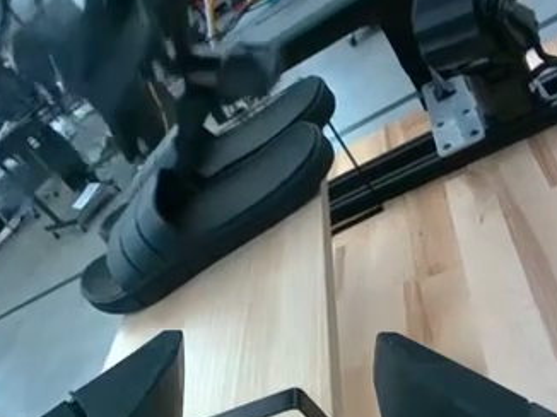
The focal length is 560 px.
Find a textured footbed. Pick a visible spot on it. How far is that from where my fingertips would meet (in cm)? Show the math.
Where the fingertips would meet: pixel (281, 355), depth ~ 11.0 cm
Textured footbed: pixel (166, 246), depth ~ 42.6 cm
Forward = object depth - fingertip depth = 42.6 - 11.0 = 31.6 cm
Right of the fingertips ~ -5.9 cm
Down from the fingertips ~ -2.8 cm
Distance = sqrt(forward**2 + right**2 + down**2) = sqrt(31.6**2 + (-5.9)**2 + (-2.8)**2) = 32.3 cm
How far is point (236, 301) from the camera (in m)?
0.377
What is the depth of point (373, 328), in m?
0.499
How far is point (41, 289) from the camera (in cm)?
395.1
